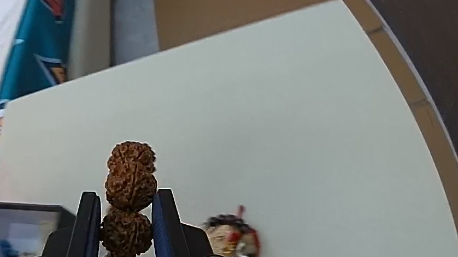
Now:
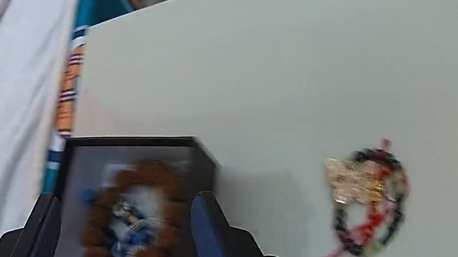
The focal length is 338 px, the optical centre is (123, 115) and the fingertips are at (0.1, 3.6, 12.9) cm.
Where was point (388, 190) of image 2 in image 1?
[239, 251]
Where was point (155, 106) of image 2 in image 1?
[50, 176]
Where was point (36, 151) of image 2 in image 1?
out of view
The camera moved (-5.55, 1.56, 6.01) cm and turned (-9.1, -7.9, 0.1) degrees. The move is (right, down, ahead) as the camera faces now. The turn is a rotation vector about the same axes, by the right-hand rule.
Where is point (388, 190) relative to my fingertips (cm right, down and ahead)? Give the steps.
In image 1: (239, 251)
Lens distortion: too large to triangulate
Depth ≈ 16.7 cm
Right of the camera ≈ 17.4 cm
Down from the camera ≈ 4.9 cm
From the fingertips = (right, down, depth) - fingertips = (17.4, 4.9, 16.7) - (0.1, 3.6, 12.9) = (17.3, 1.3, 3.8) cm
Between the fingers? no
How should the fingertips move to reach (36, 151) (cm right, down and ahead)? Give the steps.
In image 1: out of view, so can't triangulate
Depth ≈ 34.8 cm
Right of the camera ≈ -9.1 cm
Down from the camera ≈ 3.8 cm
From the fingertips = (right, down, depth) - fingertips = (-9.1, 3.8, 34.8) - (0.1, 3.6, 12.9) = (-9.2, 0.2, 21.9) cm
Between the fingers? no
